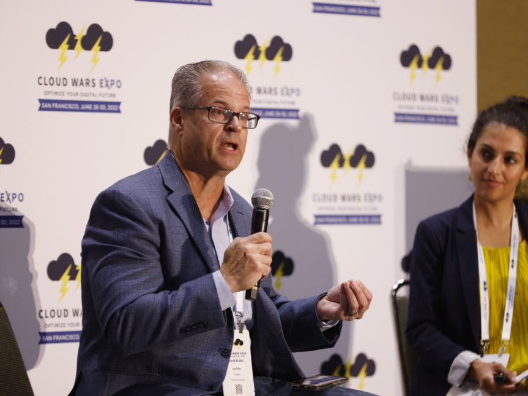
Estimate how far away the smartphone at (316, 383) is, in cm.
490.6
